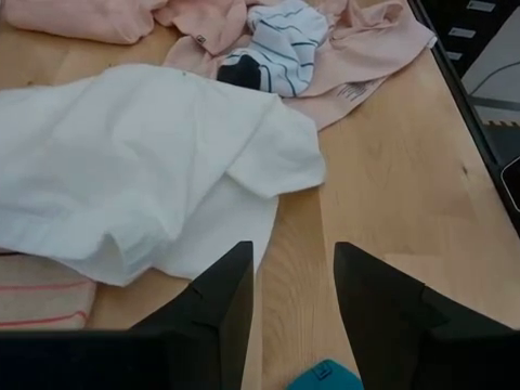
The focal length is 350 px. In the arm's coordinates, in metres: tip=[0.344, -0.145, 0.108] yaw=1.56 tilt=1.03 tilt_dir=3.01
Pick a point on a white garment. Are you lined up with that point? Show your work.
White garment: pixel (109, 163)
Spot straight below the gripper: (243, 352)
Gap right in the image ≈ -0.084 m
Gap up in the image ≈ 0.079 m
Image right, in the arm's axes = (cos(yaw), sin(yaw)) = (cos(1.56), sin(1.56)) = (0.011, 1.000)
Image up, in the arm's axes = (-sin(yaw), cos(yaw)) = (-1.000, 0.011)
Move = gap right * image right + gap up * image up = -0.084 * (0.011, 1.000) + 0.079 * (-1.000, 0.011) = (-0.080, -0.083) m
Target = tip + move = (0.344, -0.145) + (-0.080, -0.083) = (0.264, -0.228) m
Distance to move = sqrt((-0.080)^2 + (-0.083)^2) = 0.115 m
Lined up (within 0.02 m)? 0.115 >= 0.02, so no
